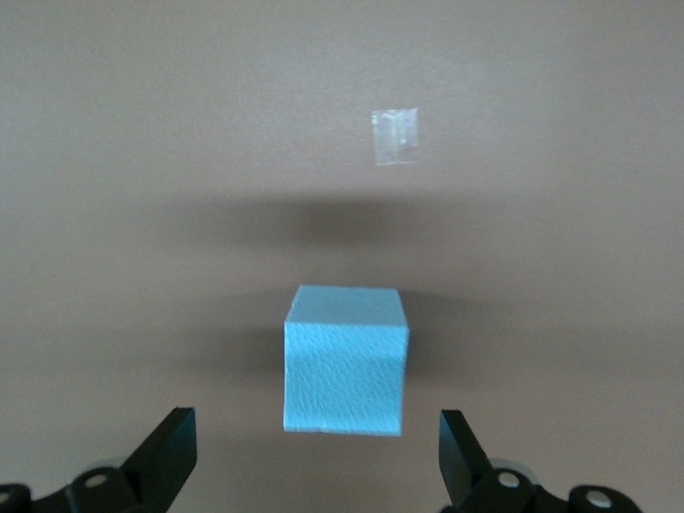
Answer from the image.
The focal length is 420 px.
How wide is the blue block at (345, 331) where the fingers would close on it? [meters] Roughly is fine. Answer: Best guess: 0.06 meters.
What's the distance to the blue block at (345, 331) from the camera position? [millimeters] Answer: The blue block at (345, 331) sits about 210 millimeters away.
